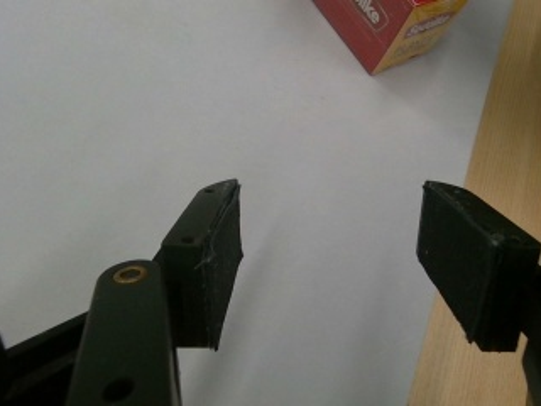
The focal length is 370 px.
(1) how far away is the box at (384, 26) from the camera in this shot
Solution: Roughly 202 millimeters.
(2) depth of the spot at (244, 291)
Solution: Somewhere near 164 millimeters.
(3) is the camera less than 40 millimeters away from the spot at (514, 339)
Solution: No.
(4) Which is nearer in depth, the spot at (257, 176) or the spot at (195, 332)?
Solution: Pretty sure it's the spot at (195, 332).
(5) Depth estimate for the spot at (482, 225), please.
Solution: It's 76 millimeters away.
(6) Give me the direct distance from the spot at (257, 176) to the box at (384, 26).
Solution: The distance is about 113 millimeters.
